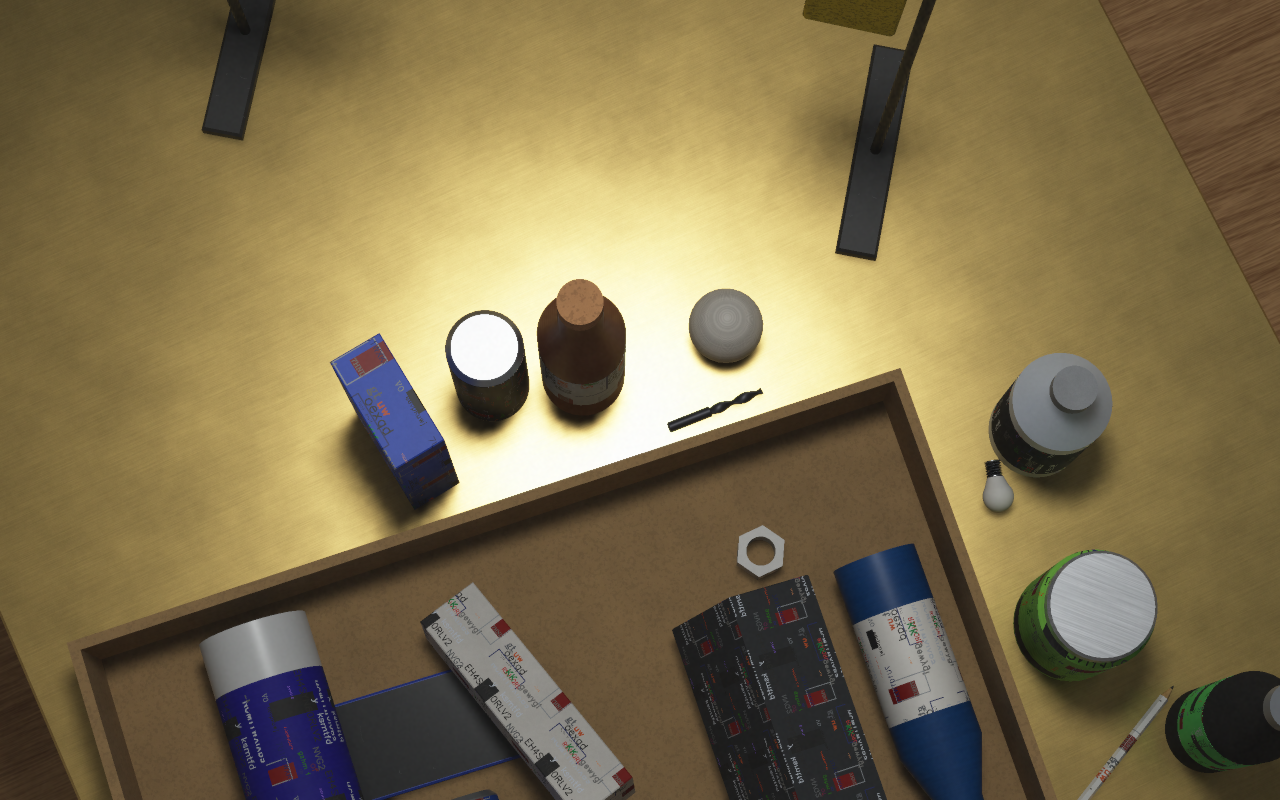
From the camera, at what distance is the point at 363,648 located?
179.8cm

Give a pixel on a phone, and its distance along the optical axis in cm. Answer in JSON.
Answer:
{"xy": [419, 736], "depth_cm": 177.8}

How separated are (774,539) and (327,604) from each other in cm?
31.9

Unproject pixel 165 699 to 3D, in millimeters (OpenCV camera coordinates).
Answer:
(-333, 210, 1789)

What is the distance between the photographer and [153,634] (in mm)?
1763

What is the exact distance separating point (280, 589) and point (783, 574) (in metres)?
0.354

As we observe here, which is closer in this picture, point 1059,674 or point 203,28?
point 1059,674

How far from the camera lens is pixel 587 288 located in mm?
1615

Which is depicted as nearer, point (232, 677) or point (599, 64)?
point (232, 677)

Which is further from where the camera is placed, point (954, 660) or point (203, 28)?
point (203, 28)

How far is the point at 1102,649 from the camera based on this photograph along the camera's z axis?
167.7 centimetres

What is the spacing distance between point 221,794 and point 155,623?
138mm

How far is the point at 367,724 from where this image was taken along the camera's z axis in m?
1.779

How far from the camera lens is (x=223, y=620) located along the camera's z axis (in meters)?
1.800

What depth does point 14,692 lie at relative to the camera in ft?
8.104

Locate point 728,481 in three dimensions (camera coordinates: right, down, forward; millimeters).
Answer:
(63, 58, 1824)

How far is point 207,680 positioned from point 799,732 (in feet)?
1.392

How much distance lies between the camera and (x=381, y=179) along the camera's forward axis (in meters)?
1.866
